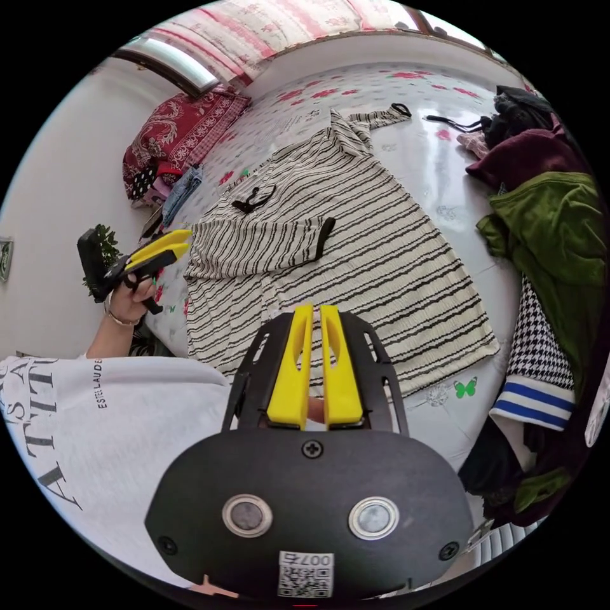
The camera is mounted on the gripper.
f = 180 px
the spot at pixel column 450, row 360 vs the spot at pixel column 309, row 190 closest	The spot at pixel column 450, row 360.
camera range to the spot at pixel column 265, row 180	0.543 m.
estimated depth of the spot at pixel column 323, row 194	0.404 m.
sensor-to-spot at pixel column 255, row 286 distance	0.440 m.
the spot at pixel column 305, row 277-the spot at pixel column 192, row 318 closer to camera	The spot at pixel column 305, row 277.
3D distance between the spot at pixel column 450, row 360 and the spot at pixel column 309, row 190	0.496 m.
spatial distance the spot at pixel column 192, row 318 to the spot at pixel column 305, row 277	0.433 m.
